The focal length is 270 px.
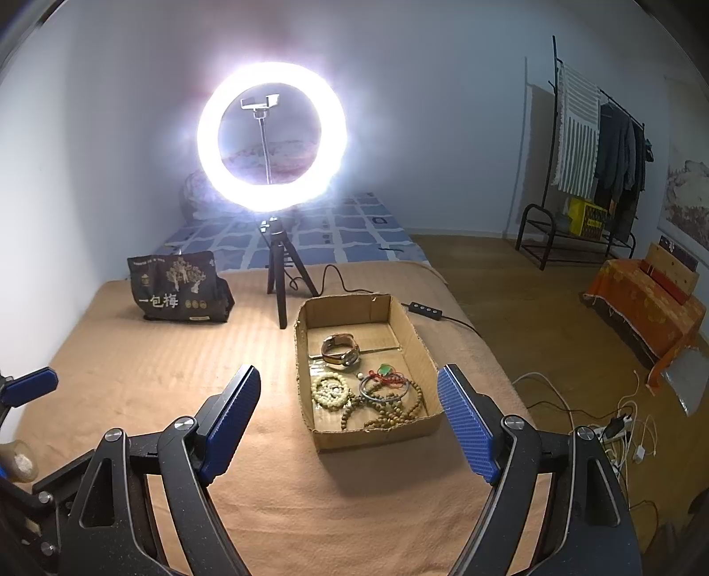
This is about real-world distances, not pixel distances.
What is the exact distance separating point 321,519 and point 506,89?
7.508 ft

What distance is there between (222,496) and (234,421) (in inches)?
10.43

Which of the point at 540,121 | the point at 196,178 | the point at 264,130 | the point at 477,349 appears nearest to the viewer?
the point at 264,130

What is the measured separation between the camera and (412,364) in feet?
1.31

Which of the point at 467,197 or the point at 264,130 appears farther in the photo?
the point at 467,197

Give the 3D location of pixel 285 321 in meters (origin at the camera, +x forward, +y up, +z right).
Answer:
(0.509, -0.052, -0.122)

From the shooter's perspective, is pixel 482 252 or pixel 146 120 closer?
pixel 146 120

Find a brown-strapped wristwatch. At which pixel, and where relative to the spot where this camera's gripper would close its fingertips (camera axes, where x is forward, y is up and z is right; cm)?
(340, 351), offset (31.0, -5.7, -1.5)

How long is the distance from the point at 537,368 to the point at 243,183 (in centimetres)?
104.8

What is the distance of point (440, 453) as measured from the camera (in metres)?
0.29

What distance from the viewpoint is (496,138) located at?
1.49 metres

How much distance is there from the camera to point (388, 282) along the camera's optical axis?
65.1 cm

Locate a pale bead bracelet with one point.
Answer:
[328,390]

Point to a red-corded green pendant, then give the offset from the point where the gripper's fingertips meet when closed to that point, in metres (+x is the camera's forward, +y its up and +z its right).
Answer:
(387, 371), offset (0.271, -0.080, 0.056)

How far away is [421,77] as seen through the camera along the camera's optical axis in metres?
1.26

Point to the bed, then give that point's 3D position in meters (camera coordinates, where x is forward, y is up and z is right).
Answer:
(133,381), at (0.351, -0.154, -0.380)

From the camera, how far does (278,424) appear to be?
1.074 feet

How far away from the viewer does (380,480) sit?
0.870ft

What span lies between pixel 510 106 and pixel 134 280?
88.98 inches

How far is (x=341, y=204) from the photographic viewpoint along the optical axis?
131.6 cm

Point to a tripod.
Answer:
[284, 293]

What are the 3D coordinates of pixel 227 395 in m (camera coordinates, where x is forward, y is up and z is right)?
(0.088, -0.037, -0.044)
